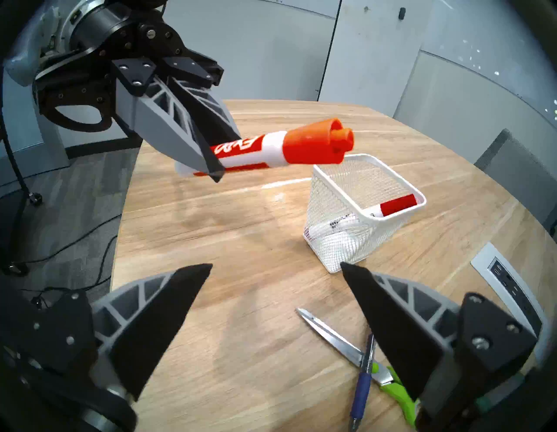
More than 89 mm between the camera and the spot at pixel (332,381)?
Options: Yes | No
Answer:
Yes
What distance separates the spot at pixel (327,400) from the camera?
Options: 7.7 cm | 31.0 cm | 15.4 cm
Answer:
15.4 cm
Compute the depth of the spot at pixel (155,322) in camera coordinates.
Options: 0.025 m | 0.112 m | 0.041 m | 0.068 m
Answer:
0.068 m
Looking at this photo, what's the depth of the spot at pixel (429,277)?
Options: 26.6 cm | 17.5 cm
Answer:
26.6 cm
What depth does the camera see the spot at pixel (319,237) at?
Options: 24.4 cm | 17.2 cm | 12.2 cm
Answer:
24.4 cm
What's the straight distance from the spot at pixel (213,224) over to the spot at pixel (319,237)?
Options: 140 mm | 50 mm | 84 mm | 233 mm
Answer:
140 mm
